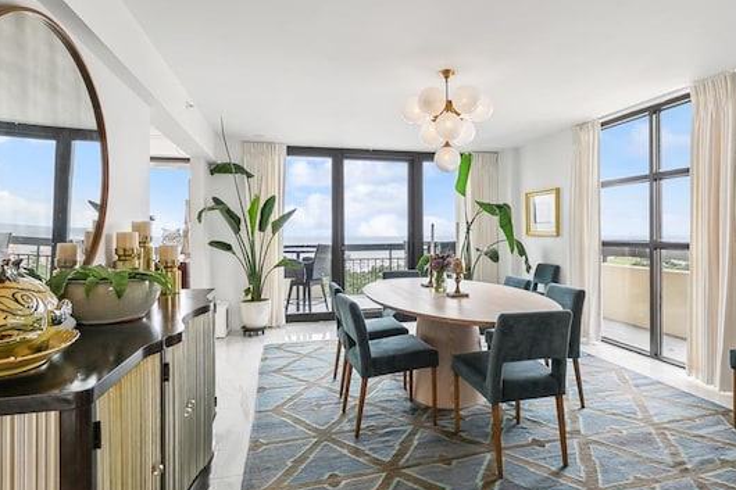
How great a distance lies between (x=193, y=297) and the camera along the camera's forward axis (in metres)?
2.38

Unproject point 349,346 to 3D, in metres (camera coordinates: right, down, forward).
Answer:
(-0.13, 0.72, 3.08)

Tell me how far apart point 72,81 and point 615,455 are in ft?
10.9

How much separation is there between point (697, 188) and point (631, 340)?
1954mm

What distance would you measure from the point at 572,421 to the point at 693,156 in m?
2.51

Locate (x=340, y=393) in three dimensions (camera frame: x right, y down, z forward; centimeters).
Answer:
(-21, 119, 347)

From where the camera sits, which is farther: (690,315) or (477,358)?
(690,315)

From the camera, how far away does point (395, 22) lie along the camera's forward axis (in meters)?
2.57

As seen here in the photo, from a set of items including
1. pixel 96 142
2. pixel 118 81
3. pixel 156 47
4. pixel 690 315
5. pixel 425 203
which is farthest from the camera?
pixel 425 203

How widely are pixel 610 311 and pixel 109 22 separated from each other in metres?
5.43

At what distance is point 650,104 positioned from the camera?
4.15 meters

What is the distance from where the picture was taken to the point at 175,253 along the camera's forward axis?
2492 mm

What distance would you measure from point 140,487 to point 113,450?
0.94ft

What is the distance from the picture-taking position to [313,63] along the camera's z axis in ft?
10.6

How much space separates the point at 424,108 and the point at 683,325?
3.45 m

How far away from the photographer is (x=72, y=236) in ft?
6.22

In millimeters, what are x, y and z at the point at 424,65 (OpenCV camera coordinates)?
(425, -1331, 3222)

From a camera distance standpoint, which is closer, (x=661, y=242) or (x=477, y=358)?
(x=477, y=358)

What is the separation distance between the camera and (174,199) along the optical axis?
7.23 metres

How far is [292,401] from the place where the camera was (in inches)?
132

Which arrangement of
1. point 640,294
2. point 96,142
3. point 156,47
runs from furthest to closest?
point 640,294 → point 156,47 → point 96,142

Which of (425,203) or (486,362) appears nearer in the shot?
(486,362)

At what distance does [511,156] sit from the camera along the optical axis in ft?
21.3
